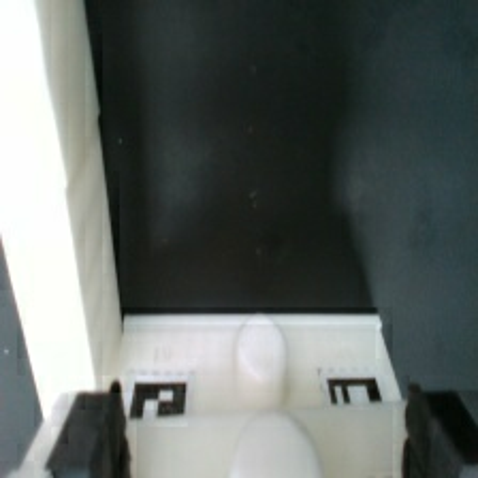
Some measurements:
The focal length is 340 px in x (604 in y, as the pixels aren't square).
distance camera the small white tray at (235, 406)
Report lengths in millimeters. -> 111
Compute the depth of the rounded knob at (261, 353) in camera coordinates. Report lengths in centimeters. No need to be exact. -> 11
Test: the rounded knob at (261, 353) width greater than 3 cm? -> no
